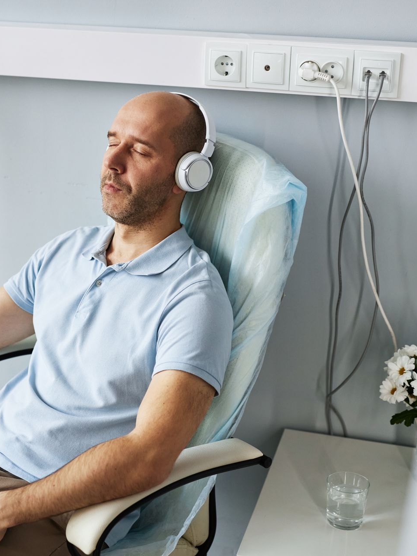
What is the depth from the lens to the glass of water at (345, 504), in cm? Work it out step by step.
Opposite edges: (347, 471), (347, 530)
Physical size across the line of sight: about 11.5 cm
Apparent size = 530 - 471 = 59 px
Focal length: about 720 px
Distance = focal length * physical size / apparent size = 720 * 11.5 / 59 = 140.3 cm
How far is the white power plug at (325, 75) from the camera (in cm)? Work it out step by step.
Opposite edges: (298, 71), (343, 71)
Physical size across the line of sight: about 9.0 cm
Apparent size = 343 - 298 = 45 px
Distance = focal length * physical size / apparent size = 720 * 9.0 / 45 = 144.0 cm
